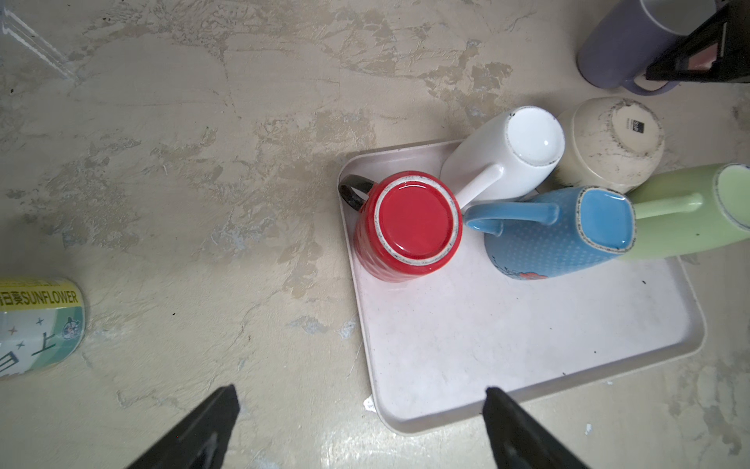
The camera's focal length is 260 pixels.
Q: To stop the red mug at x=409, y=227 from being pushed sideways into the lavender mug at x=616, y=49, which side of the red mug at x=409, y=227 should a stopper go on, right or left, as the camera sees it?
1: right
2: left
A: 1
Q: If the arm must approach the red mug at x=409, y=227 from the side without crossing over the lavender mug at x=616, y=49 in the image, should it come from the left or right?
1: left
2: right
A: 1
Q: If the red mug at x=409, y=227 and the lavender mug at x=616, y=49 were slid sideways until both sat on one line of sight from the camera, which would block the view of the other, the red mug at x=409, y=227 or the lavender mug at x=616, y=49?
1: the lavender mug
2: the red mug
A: 2
